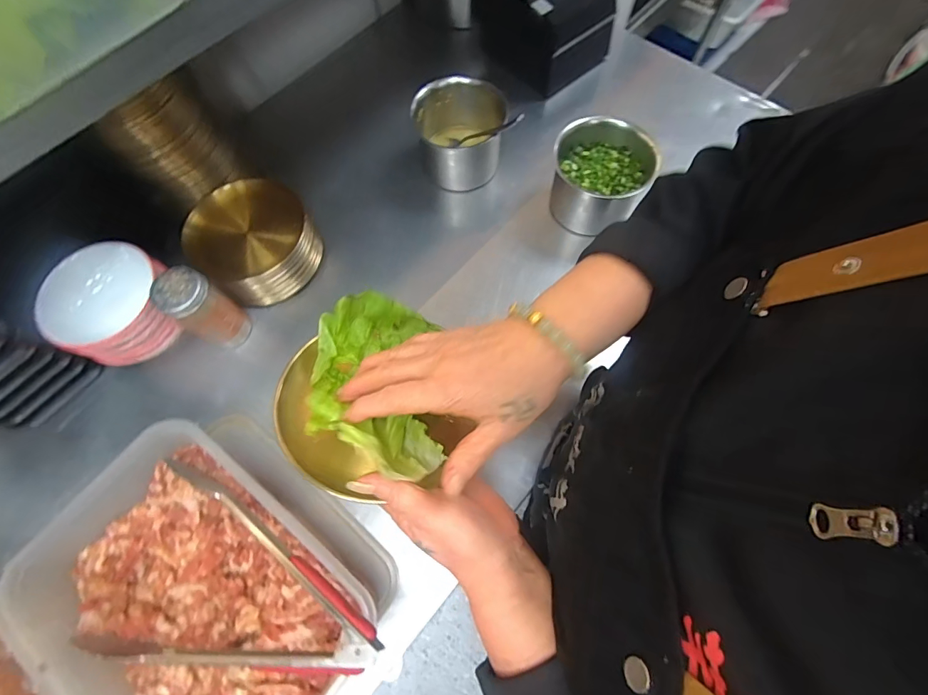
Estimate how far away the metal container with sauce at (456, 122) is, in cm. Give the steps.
Opposite edges: (463, 75), (463, 192)
Actual size ≈ 17.4 cm
Size in pixels = 192 - 75 = 117 px
Focal length ≈ 420 px
Depth = focal length * actual size / size in pixels = 420 * 17.4 / 117 = 62.5 cm
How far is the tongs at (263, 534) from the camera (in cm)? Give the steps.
Opposite edges: (73, 638), (381, 650)
Actual size ≈ 27.8 cm
Size in pixels = sqrt((381 - 73)^2 + (650 - 638)^2) = 308 px
Depth = focal length * actual size / size in pixels = 420 * 27.8 / 308 = 37.9 cm
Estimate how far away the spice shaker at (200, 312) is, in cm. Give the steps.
Opposite edges: (159, 275), (245, 341)
Actual size ≈ 13.8 cm
Size in pixels = sqrt((245 - 159)^2 + (341 - 275)^2) = 108 px
Depth = focal length * actual size / size in pixels = 420 * 13.8 / 108 = 53.7 cm
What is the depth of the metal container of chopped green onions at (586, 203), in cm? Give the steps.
Opposite edges: (595, 116), (595, 236)
Actual size ≈ 16.8 cm
Size in pixels = 236 - 116 = 120 px
Depth = focal length * actual size / size in pixels = 420 * 16.8 / 120 = 58.8 cm
